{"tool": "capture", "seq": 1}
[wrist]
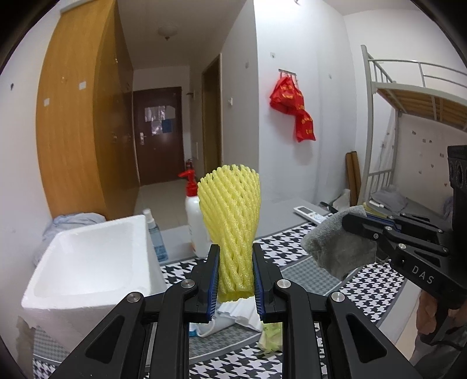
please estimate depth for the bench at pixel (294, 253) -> Roughly 41 cm.
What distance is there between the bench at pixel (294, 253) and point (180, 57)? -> Roughly 373 cm.
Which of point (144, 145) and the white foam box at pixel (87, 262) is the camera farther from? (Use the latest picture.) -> Point (144, 145).
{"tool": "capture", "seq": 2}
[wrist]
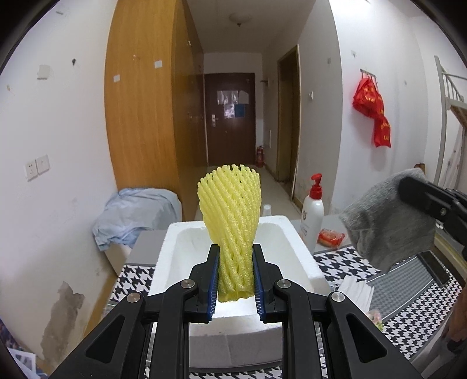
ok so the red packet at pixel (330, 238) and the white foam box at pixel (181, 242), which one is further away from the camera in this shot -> The red packet.
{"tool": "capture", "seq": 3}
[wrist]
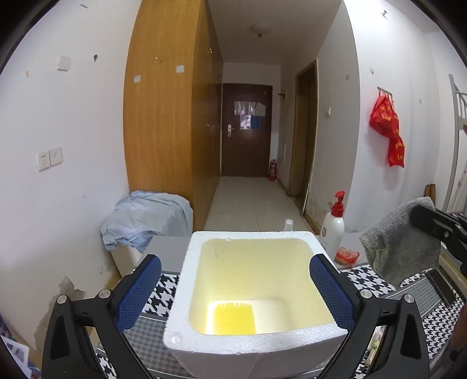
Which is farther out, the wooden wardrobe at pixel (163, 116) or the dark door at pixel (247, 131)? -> The dark door.
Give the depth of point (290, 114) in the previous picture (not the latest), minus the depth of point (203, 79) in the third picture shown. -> 104 cm.
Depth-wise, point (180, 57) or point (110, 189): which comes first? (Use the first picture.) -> Point (110, 189).
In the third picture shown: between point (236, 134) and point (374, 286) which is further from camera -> Point (236, 134).
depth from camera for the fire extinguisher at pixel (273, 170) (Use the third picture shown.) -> Roughly 365 cm.
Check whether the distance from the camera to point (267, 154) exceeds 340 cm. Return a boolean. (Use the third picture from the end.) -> False
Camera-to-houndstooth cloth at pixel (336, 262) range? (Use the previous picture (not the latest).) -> Roughly 37 cm.
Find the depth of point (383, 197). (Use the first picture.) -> Roughly 122 cm.
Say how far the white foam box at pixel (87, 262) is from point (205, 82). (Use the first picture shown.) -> Roughly 286 cm.
